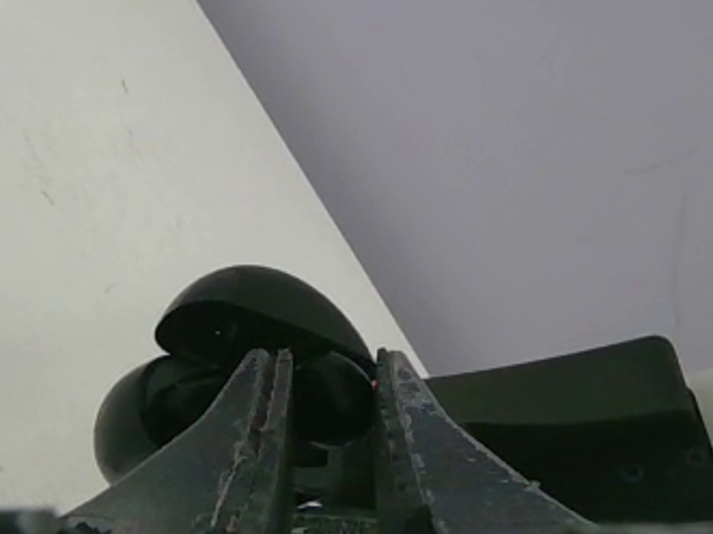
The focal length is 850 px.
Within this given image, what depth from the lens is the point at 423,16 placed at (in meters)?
0.743

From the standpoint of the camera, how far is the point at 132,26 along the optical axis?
0.691m

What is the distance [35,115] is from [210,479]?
0.517 m

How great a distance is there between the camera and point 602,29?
0.677m

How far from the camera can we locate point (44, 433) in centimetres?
43.2

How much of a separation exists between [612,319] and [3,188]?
48.6 cm

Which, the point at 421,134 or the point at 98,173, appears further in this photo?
the point at 421,134

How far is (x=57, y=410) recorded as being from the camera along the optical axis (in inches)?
17.57

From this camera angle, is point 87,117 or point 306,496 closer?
point 306,496

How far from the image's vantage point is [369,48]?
771 millimetres

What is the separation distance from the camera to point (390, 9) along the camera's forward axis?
755 millimetres

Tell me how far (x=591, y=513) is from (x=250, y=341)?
102 millimetres

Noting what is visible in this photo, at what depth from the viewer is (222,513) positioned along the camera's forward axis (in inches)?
3.10

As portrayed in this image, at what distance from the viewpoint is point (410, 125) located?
30.12 inches

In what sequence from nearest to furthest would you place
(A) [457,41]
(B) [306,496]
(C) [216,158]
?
(B) [306,496], (C) [216,158], (A) [457,41]

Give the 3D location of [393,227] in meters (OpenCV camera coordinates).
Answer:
(0.034, -0.037, 0.789)

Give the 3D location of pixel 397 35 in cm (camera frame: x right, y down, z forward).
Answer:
(3.6, -20.7, 75.6)

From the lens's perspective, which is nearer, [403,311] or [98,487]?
[98,487]

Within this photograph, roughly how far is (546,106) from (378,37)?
0.167m

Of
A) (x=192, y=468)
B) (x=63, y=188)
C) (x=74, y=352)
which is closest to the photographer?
(x=192, y=468)

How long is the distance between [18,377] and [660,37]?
0.524 metres

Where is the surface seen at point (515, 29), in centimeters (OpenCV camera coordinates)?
(13.3, -19.9, 70.9)

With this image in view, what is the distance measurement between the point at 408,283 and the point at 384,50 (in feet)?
0.698
